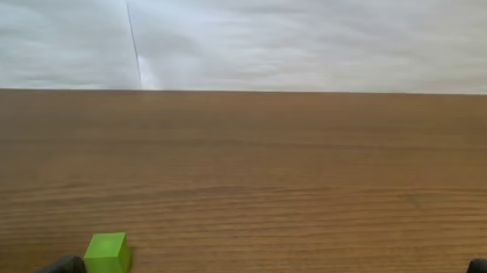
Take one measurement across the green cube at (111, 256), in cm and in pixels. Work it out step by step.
Real span ~ 3.5 cm
Opposite edges: (84, 256), (130, 256)
Span in the image = 130 - 84 = 46 px
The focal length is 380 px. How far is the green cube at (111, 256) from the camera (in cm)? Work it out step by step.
Depth = focal length * real span / span in the image = 380 * 3.5 / 46 = 28.9 cm
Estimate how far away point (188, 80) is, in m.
0.626
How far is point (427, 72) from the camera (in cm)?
61.1
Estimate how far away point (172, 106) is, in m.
0.581
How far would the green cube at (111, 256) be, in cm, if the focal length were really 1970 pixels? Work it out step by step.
Depth = focal length * real span / span in the image = 1970 * 3.5 / 46 = 149.9 cm
